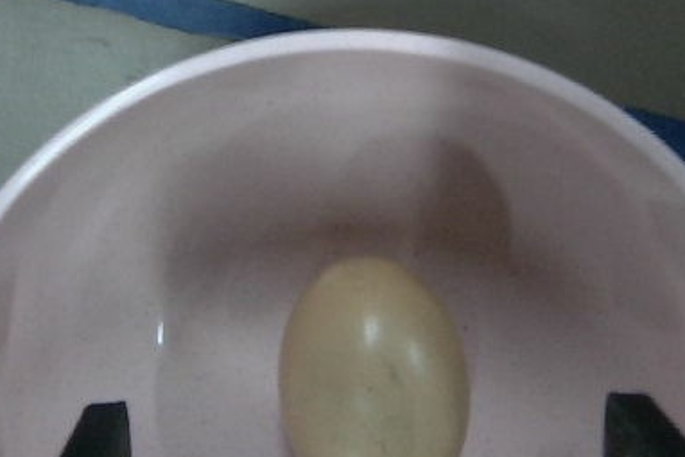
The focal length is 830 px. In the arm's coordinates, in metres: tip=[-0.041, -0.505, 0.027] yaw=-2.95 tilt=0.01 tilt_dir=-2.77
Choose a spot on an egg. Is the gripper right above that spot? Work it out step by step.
Egg: pixel (373, 388)
Going straight down, the gripper lands at: (356, 393)
Offset right in the image ≈ 0.003 m
Offset up in the image ≈ 0.001 m
Image right, in the arm's axes = (cos(yaw), sin(yaw)) = (cos(-2.95), sin(-2.95)) = (-0.982, -0.190)
Image up, in the arm's axes = (-sin(yaw), cos(yaw)) = (0.190, -0.982)
Move = offset right * image right + offset up * image up = 0.003 * (-0.982, -0.190) + 0.001 * (0.190, -0.982) = (-0.003, -0.002) m
Goal = tip + move = (-0.041, -0.505) + (-0.003, -0.002) = (-0.044, -0.507) m
Distance to move = sqrt((-0.003)^2 + (-0.002)^2) = 0.004 m
Lined up (within 0.02 m)? 0.004 < 0.02, so yes
